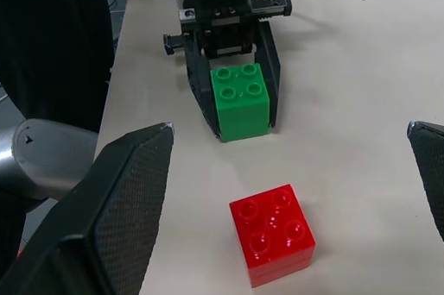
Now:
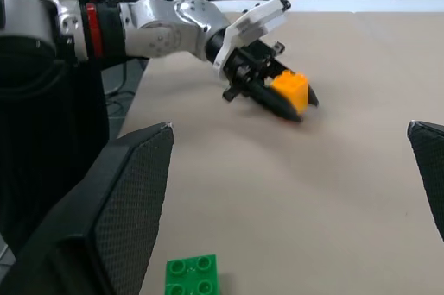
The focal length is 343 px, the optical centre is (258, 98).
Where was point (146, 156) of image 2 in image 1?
on the gripper
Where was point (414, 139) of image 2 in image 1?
on the gripper
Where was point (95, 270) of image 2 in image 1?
on the gripper
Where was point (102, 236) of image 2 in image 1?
on the gripper
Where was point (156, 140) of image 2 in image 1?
on the gripper
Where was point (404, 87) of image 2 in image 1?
out of view
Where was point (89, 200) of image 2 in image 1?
on the gripper
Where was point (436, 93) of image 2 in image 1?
out of view
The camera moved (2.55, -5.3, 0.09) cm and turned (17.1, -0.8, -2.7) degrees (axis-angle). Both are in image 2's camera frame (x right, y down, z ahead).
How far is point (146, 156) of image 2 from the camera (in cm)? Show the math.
Match in image 1: it moves with the camera, so can't triangulate
Estimated depth: about 7.8 cm
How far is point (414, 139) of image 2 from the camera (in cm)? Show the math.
Match in image 1: it moves with the camera, so can't triangulate
Estimated depth: about 9.7 cm
